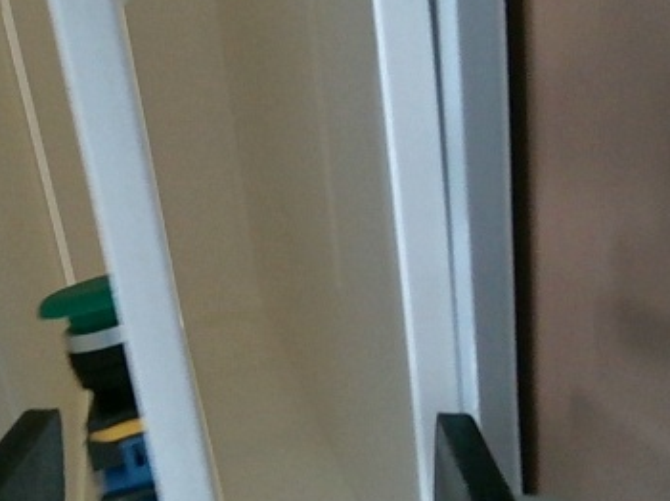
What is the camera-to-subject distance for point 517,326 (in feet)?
0.64

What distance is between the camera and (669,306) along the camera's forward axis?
0.445 ft

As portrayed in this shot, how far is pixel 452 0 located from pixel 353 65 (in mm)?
39

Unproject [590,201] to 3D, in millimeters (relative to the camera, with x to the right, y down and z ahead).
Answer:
(51, -10, 151)

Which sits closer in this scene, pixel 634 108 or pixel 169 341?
pixel 634 108

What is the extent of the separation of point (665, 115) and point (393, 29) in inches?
2.38

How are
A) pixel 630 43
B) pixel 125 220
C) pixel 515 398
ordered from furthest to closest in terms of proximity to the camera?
1. pixel 515 398
2. pixel 125 220
3. pixel 630 43

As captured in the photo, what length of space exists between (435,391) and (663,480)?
6.0cm

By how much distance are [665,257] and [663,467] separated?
0.04 m

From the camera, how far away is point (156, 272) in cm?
15.4

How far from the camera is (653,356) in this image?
0.468ft

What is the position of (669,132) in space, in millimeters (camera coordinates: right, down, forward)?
(56, -20, 125)

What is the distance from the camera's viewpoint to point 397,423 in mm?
220

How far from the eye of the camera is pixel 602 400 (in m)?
0.16

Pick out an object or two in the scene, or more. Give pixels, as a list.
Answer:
- button (102,375)

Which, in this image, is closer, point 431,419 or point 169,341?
point 169,341

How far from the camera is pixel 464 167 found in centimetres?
17.0

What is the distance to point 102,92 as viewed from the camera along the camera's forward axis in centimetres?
13.9
